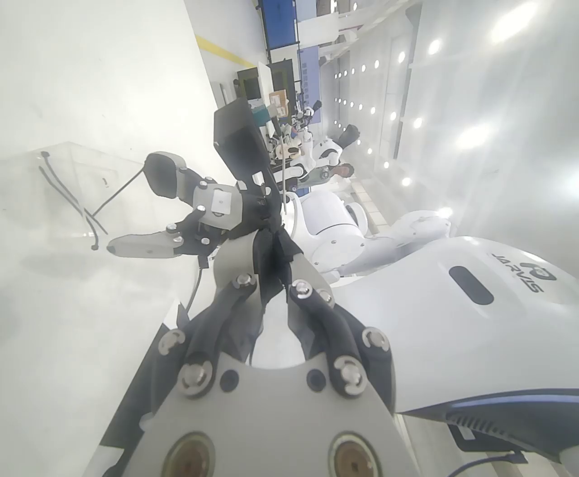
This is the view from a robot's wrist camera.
> Given 120 millimetres, is the box at 91,152 nearer the camera than that? Yes or no?
No.
> Tell me the distance between the camera and pixel 93,72.
260 millimetres.
> Determine the distance from the box at 91,152 to pixel 199,66.
468 millimetres.
> Pixel 366,167 is less than 10000 millimetres from camera, true? Yes or no?
Yes.
> how far away is pixel 448,324 from the camera in this shot
284 millimetres.
> how far away is pixel 230,365 from the camera in this shot
63 millimetres.
> is pixel 199,66 closer than 300 millimetres to the camera
Yes or no?
No.
